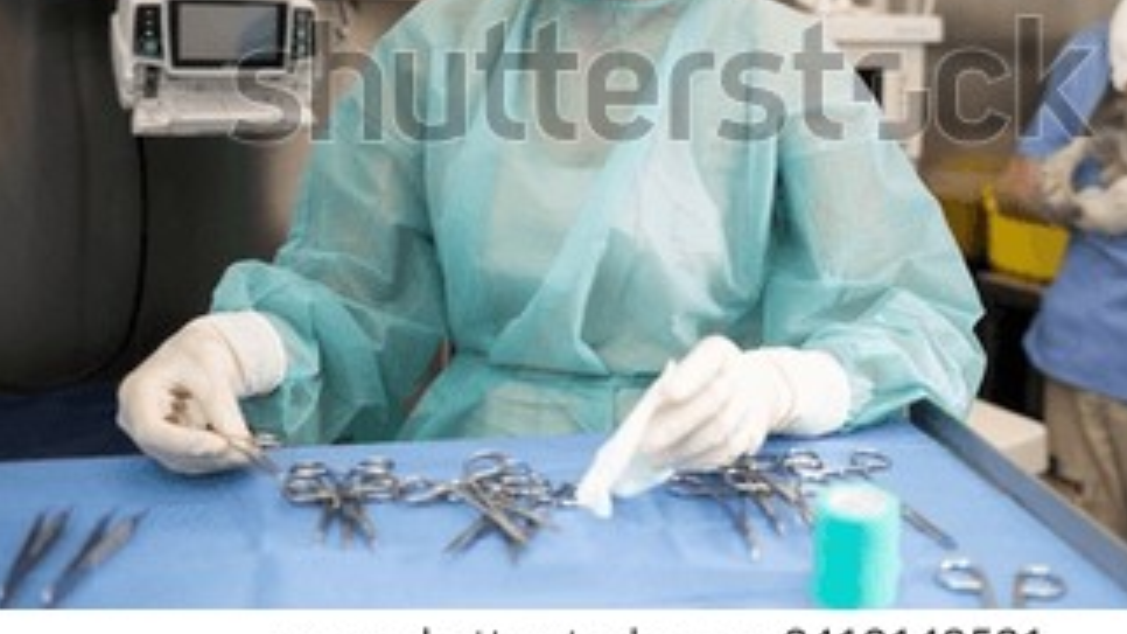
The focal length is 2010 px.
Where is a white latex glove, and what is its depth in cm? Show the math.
Pixel: (740, 401)
Edges: (645, 429), (845, 376)
Apparent size = √((845 − 645)² + (429 − 376)²) = 207 px
True size ≈ 16.4 cm
Depth = focal length × true size ÷ apparent size = 2010 × 16.4 ÷ 207 = 159.2 cm
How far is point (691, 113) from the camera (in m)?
1.901
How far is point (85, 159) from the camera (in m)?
2.785
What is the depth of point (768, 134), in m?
1.893
